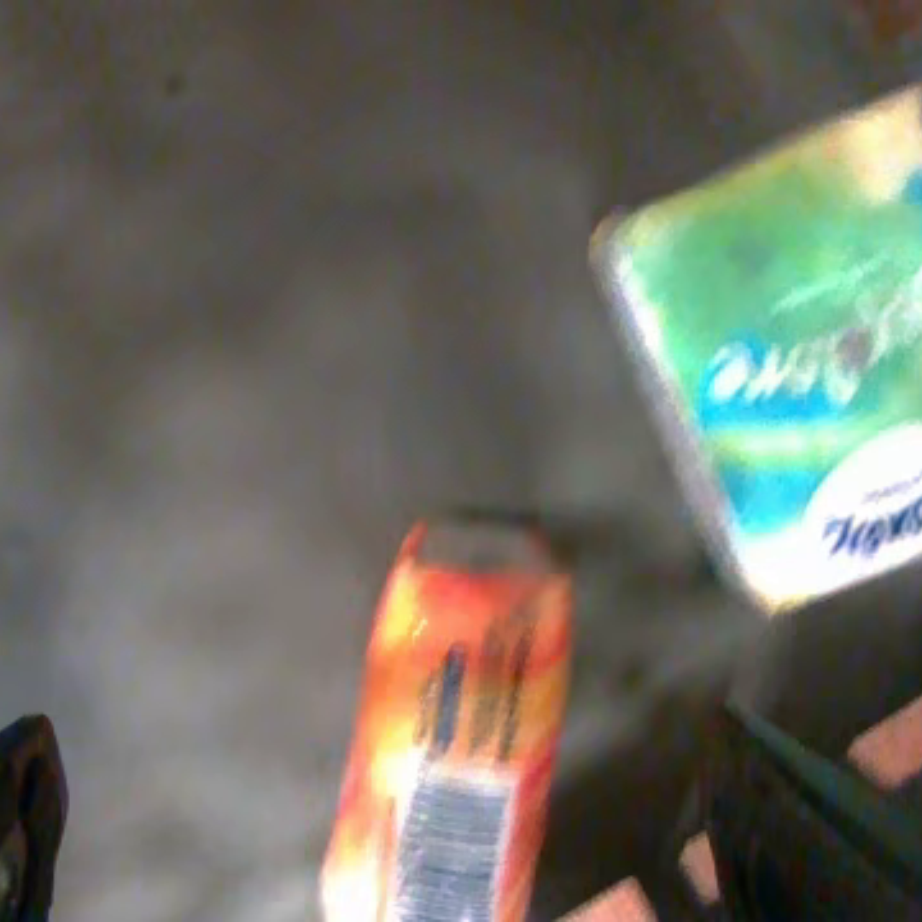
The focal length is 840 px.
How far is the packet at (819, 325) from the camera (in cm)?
13.9
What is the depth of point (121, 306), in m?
0.158
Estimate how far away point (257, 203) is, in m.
0.155
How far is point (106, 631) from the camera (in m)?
0.166
